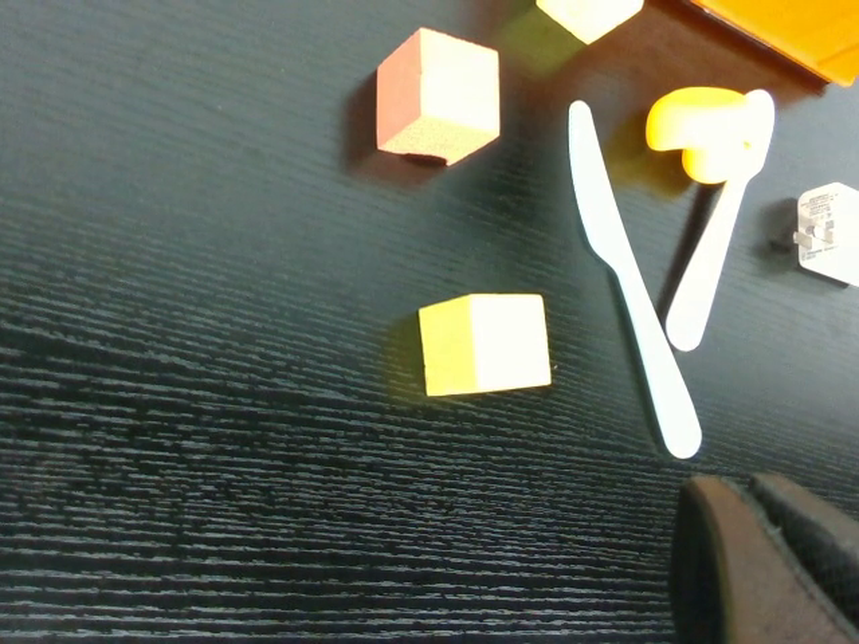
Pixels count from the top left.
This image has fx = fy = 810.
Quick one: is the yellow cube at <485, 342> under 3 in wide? yes
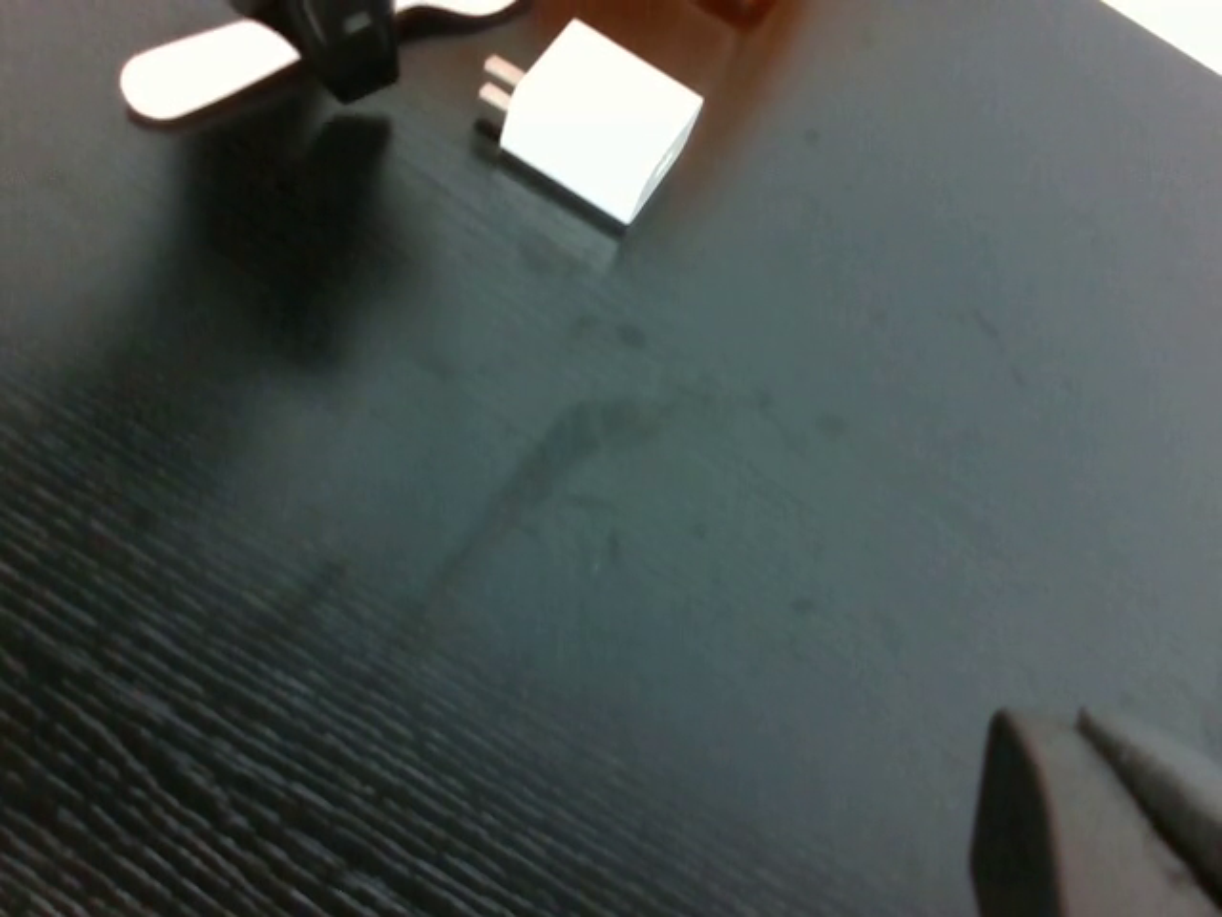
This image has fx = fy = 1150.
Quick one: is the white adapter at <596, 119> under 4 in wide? yes
